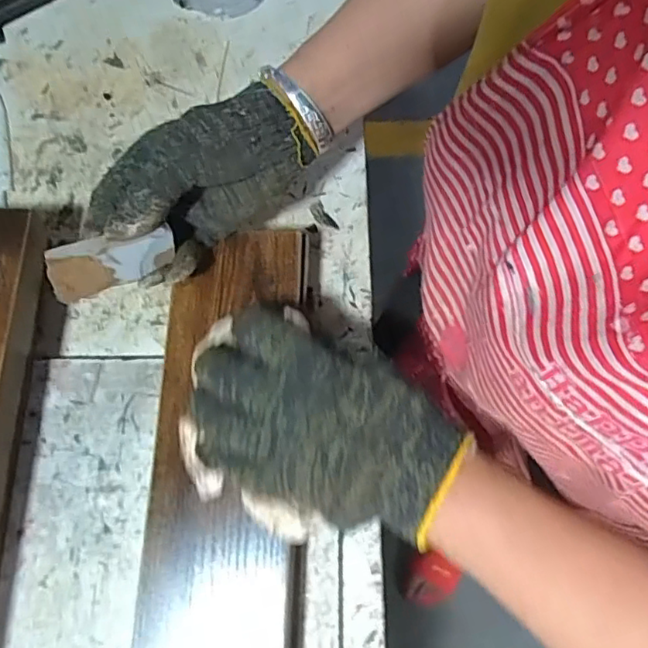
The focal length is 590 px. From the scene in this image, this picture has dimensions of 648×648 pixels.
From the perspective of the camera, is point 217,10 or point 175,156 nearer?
point 175,156

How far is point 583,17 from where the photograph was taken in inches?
8.02

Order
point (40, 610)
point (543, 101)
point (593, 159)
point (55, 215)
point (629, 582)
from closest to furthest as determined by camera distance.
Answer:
point (593, 159) → point (543, 101) → point (629, 582) → point (40, 610) → point (55, 215)

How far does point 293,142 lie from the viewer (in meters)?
0.35

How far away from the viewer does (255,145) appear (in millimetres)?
338

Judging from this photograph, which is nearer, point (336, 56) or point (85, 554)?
point (336, 56)

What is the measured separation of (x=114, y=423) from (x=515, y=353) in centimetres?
30.5

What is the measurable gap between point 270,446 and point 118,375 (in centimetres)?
16.9

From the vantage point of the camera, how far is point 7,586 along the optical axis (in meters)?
0.40

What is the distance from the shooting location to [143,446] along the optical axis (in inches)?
16.56

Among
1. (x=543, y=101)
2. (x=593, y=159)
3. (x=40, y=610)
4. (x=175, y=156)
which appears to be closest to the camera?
(x=593, y=159)

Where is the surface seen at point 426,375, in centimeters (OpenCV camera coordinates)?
(8.0, 3.8, 45.5)

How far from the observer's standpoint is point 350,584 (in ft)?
1.33

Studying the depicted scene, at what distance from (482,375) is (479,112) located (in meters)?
0.12

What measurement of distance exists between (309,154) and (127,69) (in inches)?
10.24

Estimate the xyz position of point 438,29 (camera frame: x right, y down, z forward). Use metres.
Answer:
(0.072, -0.184, 0.351)

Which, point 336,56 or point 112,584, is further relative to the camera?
point 112,584

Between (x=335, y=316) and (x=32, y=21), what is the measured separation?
40.9 cm

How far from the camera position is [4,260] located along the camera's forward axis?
1.297ft

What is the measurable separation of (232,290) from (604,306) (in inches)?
9.96

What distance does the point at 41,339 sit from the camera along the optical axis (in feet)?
1.49

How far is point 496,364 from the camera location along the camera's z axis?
0.799ft

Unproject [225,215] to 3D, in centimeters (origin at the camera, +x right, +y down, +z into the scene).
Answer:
(-6.3, -7.1, 37.7)
